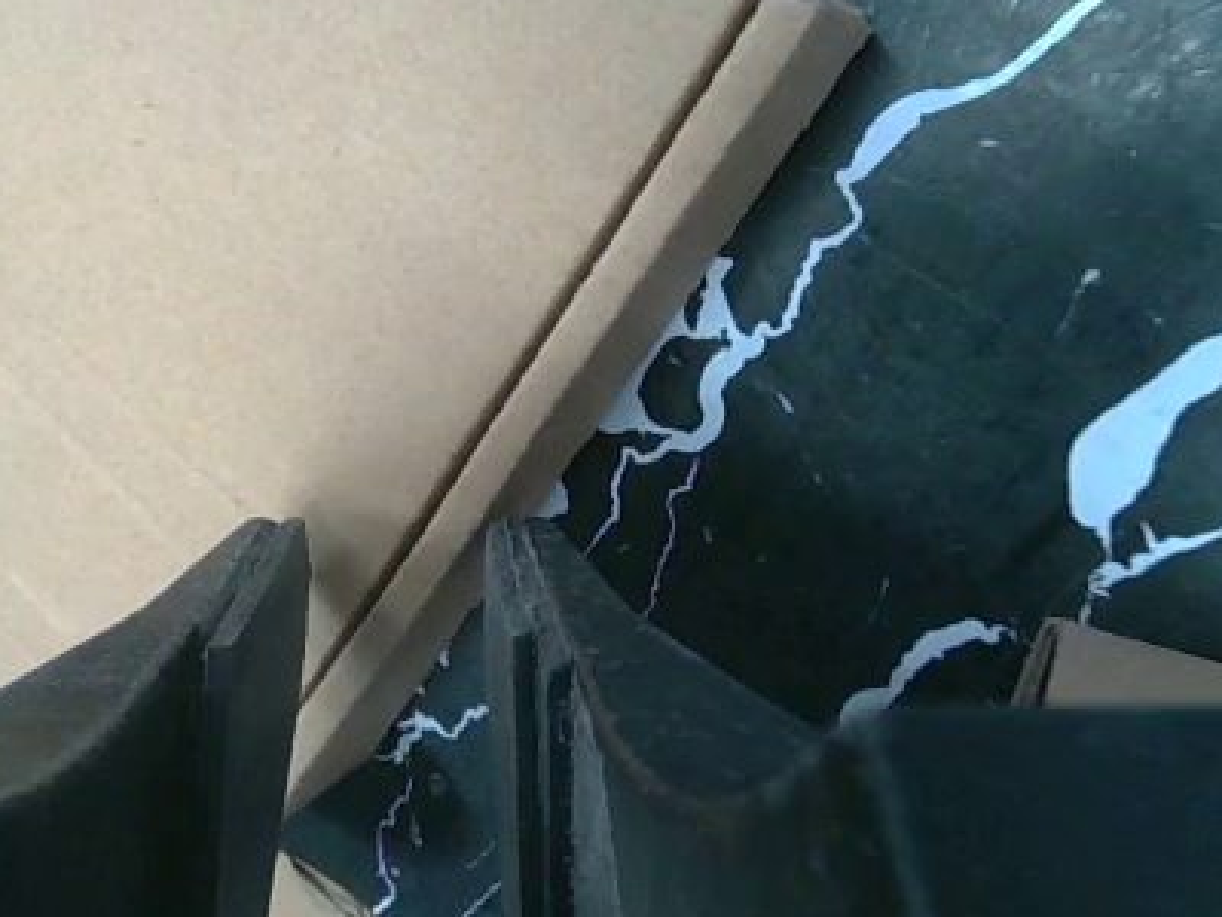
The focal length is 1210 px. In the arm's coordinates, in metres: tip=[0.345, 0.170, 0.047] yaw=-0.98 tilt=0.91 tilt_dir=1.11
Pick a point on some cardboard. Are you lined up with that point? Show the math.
Cardboard: pixel (135, 123)
Spot straight below the gripper: (393, 536)
Offset right in the picture ~ -0.040 m
Offset up in the picture ~ 0.052 m
Picture right, in the arm's axes = (cos(yaw), sin(yaw)) = (cos(-0.98), sin(-0.98)) = (0.557, -0.830)
Picture up, in the arm's axes = (-sin(yaw), cos(yaw)) = (0.830, 0.557)
Move = offset right * picture right + offset up * picture up = -0.040 * (0.557, -0.830) + 0.052 * (0.830, 0.557) = (0.021, 0.062) m
Target = tip + move = (0.345, 0.170) + (0.021, 0.062) = (0.366, 0.232) m
Distance to move = sqrt(0.021**2 + 0.062**2) = 0.065 m
Lined up (within 0.02 m)? 0.065 >= 0.02, so no
